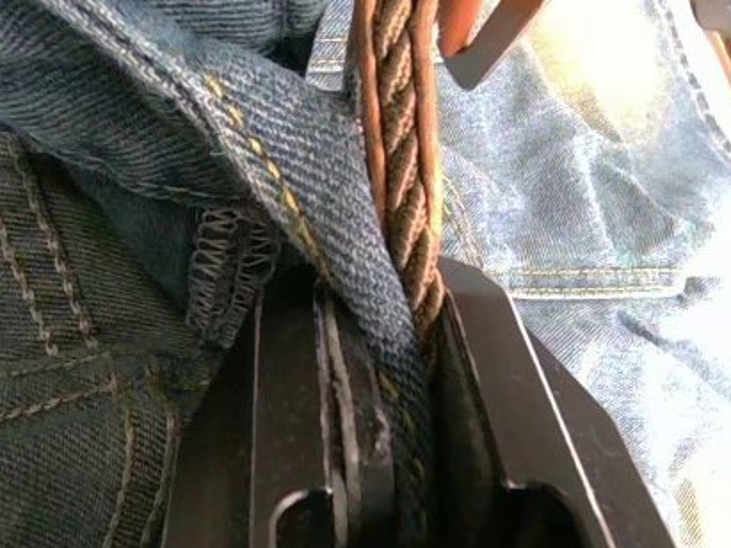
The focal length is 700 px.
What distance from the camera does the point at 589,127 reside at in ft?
0.917

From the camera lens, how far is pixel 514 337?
0.071 meters

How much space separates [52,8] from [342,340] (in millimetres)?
43

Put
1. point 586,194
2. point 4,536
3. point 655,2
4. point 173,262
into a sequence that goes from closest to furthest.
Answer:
point 4,536
point 173,262
point 586,194
point 655,2

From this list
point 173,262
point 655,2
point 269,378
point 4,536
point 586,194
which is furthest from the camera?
point 655,2

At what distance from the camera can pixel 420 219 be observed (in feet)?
0.234

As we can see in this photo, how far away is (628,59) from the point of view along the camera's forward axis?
346mm

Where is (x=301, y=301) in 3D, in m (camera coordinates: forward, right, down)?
(0.072, -0.007, 0.003)

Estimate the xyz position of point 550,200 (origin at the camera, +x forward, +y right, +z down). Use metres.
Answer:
(0.244, 0.063, -0.025)

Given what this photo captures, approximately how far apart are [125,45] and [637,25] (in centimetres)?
35.7

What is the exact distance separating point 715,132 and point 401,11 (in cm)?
37.4

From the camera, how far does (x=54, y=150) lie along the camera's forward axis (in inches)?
3.79

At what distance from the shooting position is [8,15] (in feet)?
0.228

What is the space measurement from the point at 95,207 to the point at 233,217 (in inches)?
1.42

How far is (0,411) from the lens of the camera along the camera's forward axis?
0.093 metres

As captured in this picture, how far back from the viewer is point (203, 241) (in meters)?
0.106

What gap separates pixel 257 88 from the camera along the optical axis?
0.069 m

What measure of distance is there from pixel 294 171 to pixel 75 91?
3.3 centimetres

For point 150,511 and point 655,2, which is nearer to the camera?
point 150,511

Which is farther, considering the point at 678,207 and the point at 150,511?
the point at 678,207

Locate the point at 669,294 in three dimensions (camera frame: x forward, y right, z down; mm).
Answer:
(267, 113, 8)

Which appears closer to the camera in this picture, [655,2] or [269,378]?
[269,378]
